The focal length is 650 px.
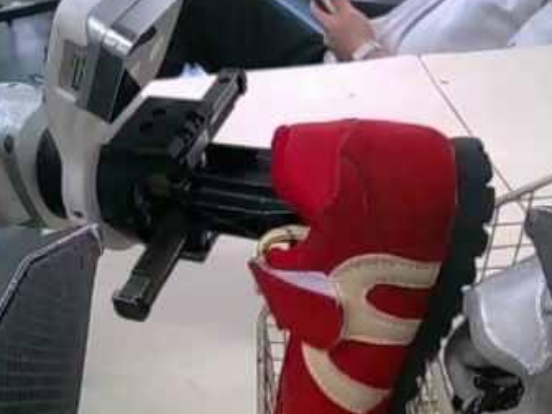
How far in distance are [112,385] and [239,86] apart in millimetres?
206

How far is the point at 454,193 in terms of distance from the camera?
0.573ft

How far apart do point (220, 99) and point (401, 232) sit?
0.434ft

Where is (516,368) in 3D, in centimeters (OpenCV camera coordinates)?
(6.5, 4.4, 17.2)

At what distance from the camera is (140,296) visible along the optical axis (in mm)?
229

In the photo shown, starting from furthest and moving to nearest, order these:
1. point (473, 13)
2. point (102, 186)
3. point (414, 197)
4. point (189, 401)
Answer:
point (473, 13) > point (189, 401) > point (102, 186) > point (414, 197)

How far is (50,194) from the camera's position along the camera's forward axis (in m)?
0.275

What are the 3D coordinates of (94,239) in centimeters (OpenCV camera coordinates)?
(-2.9, 0.5, 10.4)

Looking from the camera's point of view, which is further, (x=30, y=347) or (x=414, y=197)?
(x=414, y=197)

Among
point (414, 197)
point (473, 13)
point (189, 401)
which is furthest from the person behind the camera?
point (473, 13)

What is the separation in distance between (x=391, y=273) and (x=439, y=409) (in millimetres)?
60

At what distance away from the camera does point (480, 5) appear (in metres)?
0.866

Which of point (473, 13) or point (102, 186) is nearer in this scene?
point (102, 186)

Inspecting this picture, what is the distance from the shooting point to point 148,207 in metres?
0.256

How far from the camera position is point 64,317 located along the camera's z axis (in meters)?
0.086

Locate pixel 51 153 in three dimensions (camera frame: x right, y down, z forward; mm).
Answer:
(-93, -22, 267)

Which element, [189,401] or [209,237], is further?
[189,401]

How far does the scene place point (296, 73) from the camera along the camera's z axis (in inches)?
28.31

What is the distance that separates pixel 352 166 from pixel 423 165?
0.019 meters

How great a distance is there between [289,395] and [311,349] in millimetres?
24

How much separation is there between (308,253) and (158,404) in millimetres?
234

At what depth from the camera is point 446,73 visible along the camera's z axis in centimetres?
70.3

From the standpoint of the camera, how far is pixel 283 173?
185mm
